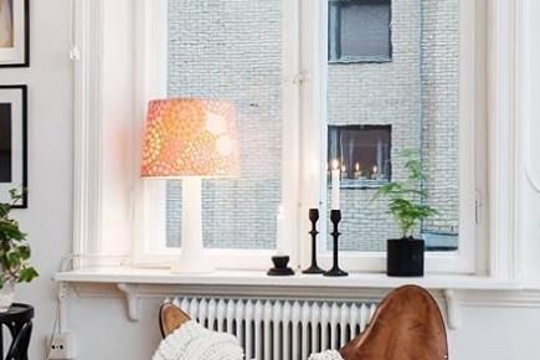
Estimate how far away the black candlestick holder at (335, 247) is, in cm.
365.6
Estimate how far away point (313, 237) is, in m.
3.68
